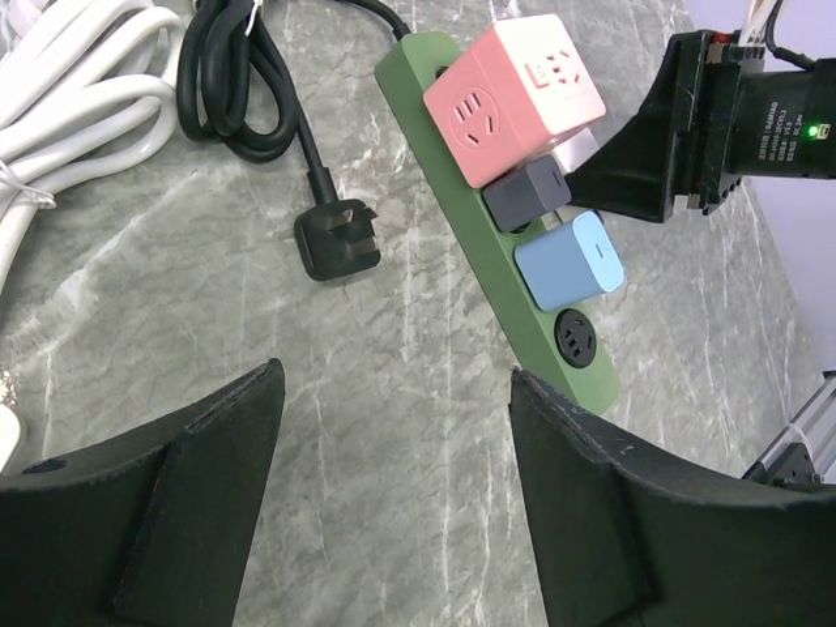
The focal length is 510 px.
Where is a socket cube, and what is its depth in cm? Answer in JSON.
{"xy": [517, 92], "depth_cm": 23.6}
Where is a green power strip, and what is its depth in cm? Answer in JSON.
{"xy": [408, 71], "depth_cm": 28.5}
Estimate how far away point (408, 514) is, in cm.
25.0
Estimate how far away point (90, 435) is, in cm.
18.4
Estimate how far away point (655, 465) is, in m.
0.08
